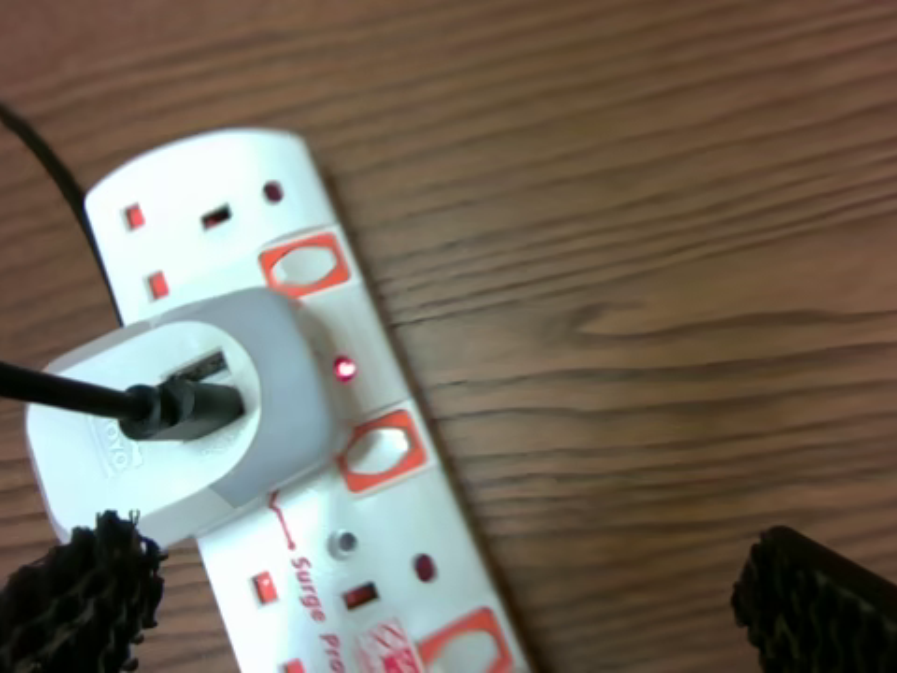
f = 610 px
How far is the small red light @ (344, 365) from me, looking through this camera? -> 16.1 centimetres
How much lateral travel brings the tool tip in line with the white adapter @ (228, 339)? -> Left 5.0 centimetres
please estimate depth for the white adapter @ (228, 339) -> 12.9 centimetres
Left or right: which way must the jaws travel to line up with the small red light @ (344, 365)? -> Left
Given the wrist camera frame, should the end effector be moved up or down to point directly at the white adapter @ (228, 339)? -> Up
